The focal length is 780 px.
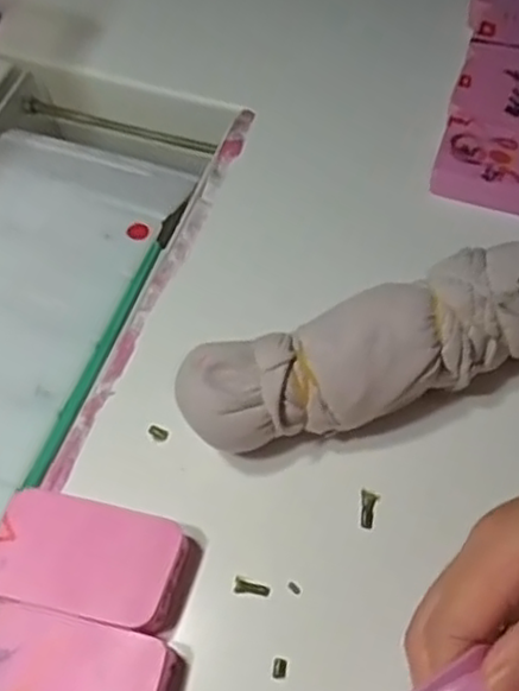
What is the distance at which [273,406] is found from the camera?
0.325 meters

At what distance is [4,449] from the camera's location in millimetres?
359

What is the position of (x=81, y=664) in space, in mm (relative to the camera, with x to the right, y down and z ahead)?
(-64, 120, 298)

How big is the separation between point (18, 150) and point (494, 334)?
28.0 cm

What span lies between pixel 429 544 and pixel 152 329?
171 mm

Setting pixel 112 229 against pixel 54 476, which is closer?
pixel 54 476

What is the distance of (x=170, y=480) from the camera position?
0.352m

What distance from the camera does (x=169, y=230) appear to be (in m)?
0.423

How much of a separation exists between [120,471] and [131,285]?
0.321ft

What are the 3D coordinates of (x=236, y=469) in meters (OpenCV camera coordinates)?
(-0.008, 0.056, 0.351)

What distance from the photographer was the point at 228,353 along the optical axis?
1.085ft

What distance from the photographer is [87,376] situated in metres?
0.380

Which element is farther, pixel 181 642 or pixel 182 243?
pixel 182 243

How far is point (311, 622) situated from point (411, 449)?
0.090m

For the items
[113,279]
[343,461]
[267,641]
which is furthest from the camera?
[113,279]

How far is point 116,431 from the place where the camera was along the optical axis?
1.208ft

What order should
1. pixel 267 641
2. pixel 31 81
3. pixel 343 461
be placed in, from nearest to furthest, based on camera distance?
pixel 267 641
pixel 343 461
pixel 31 81

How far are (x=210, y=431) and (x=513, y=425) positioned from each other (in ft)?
0.458

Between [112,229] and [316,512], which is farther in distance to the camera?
[112,229]

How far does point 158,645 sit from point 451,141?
0.291m

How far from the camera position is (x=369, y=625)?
0.309m

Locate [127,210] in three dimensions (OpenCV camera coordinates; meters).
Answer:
(-0.064, -0.068, 0.426)

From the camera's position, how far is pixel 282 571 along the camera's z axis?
1.065 ft
